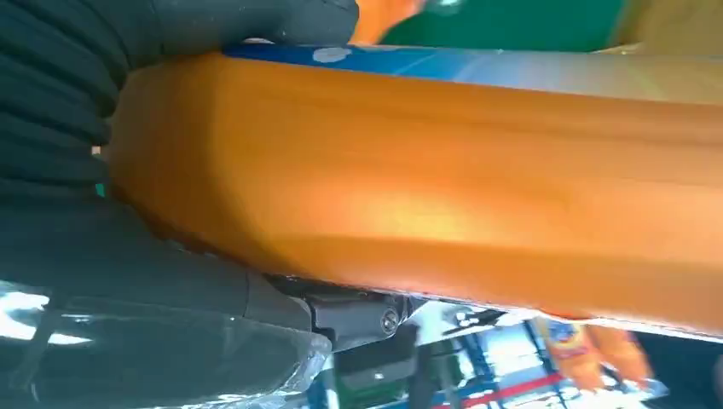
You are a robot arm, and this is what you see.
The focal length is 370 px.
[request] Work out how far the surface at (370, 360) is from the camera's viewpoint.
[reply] 84 cm
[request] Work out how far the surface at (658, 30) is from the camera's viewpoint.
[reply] 39 cm
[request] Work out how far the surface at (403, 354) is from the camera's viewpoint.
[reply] 86 cm
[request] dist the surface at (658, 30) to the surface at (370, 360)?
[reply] 76 cm
